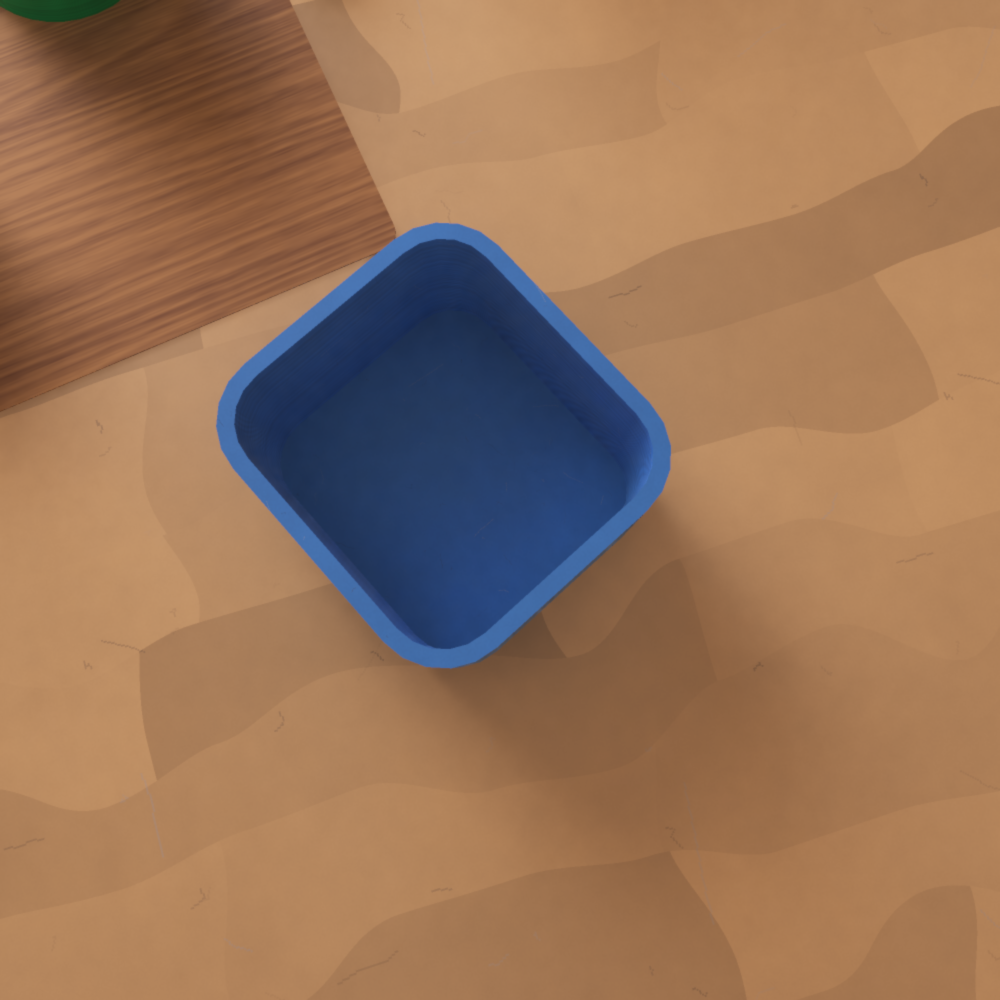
[request] Guess how far the spot at pixel x=328, y=371 is from the lens. (Unit: centimeters)
[reply] 37.6 centimetres.
[request] Distance between the spot at pixel x=344, y=413 and the bin @ x=444, y=444 please
(Unit: centimeters)
[reply] 4.5 centimetres.
[request] From the camera's point of view, which is nearer: the spot at pixel x=181, y=771 or the spot at pixel x=97, y=11?
[reply] The spot at pixel x=181, y=771.
[request] Find the distance between the bin @ x=444, y=444 and the camera. (Unit: centimeters)
[reply] 39.8 centimetres.
[request] Tell me the distance from the viewpoint to the spot at pixel x=344, y=413. (Unit: centimeters)
[reply] 40.0 centimetres.
